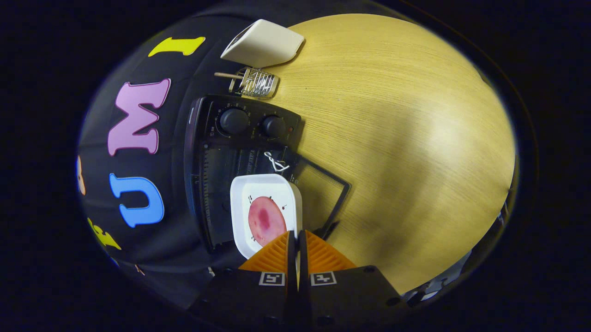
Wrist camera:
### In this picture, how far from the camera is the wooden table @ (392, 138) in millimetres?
184 millimeters

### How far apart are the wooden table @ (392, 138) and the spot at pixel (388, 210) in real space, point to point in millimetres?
124 millimeters

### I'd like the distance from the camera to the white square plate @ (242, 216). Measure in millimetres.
237 millimeters

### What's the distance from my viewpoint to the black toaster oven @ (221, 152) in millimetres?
199 millimeters

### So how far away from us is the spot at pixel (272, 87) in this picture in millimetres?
325 millimeters

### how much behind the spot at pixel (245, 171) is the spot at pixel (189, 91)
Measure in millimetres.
162 millimeters

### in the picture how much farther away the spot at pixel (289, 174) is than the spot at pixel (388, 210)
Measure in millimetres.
74 millimeters

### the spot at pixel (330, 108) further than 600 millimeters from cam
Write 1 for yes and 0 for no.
0

